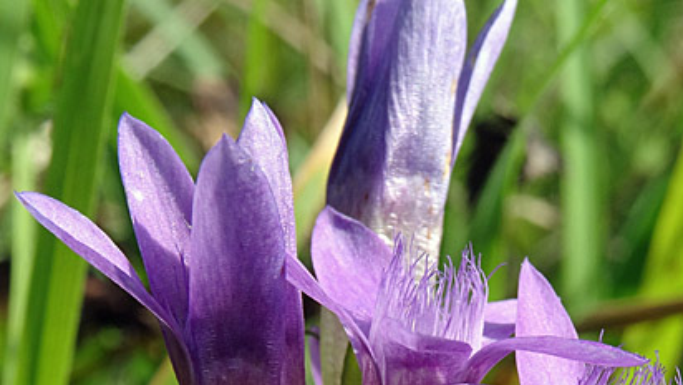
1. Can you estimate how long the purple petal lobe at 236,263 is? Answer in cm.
1.1 centimeters
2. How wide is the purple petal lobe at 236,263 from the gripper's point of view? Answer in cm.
0.5 centimeters
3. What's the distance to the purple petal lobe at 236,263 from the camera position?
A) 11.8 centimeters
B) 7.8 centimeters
B) 7.8 centimeters
